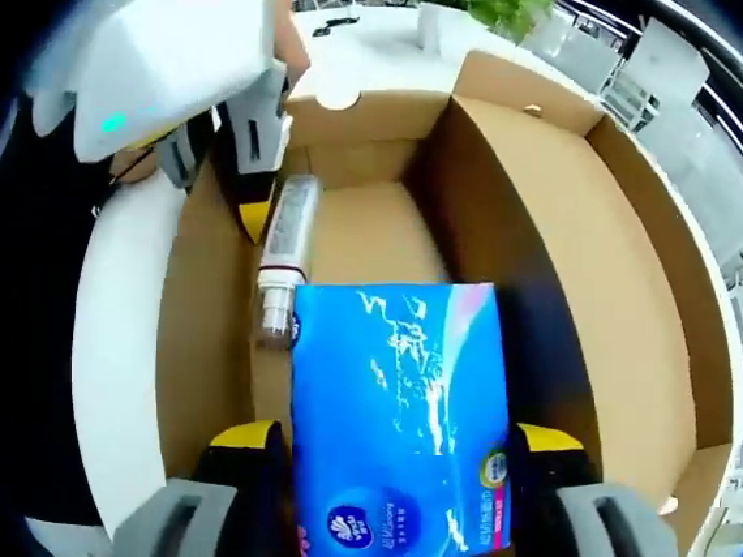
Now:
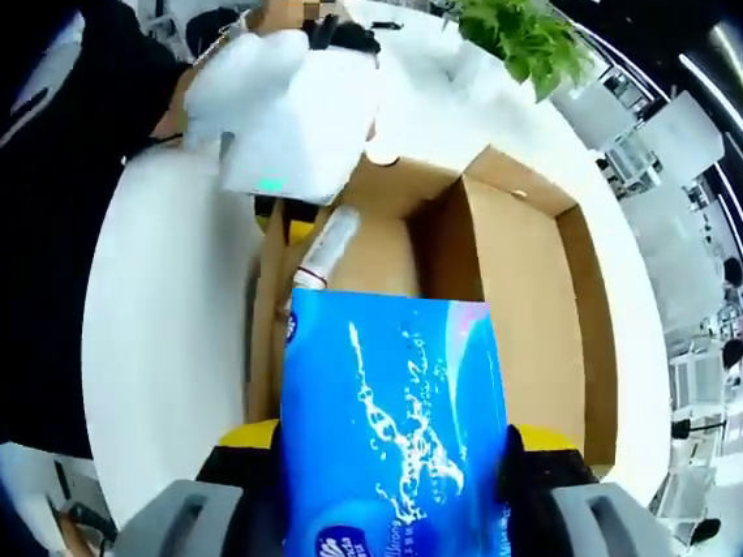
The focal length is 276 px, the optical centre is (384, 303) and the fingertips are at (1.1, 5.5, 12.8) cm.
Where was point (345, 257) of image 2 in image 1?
[315, 235]
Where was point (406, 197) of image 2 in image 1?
[390, 147]
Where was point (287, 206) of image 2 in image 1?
[227, 190]
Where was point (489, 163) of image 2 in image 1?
[481, 73]
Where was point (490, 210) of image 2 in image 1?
[503, 126]
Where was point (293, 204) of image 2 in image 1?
[234, 184]
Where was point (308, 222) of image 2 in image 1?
[260, 203]
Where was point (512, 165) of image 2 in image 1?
[510, 69]
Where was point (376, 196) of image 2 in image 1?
[348, 154]
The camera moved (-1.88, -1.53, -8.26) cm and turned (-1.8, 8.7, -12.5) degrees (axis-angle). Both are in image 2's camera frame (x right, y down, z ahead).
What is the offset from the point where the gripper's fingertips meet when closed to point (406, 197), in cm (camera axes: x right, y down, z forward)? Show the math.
Match in image 1: (390, 147)
Lens distortion: too large to triangulate
Depth by eye: about 25.8 cm
Right of the camera: about 2.1 cm
Down from the camera: about -10.5 cm
Offset = (right, down, depth) - fingertips = (2.1, -10.5, 25.8) - (1.1, 5.5, 12.8) = (1.0, -16.0, 13.0) cm
Between the fingers? no
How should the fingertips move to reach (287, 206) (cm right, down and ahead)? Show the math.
Match in image 1: (227, 190)
Lens distortion: too large to triangulate
Depth by eye: about 20.8 cm
Right of the camera: about -8.0 cm
Down from the camera: about -8.0 cm
Offset = (right, down, depth) - fingertips = (-8.0, -8.0, 20.8) - (1.1, 5.5, 12.8) = (-9.1, -13.5, 8.0) cm
Between the fingers? no
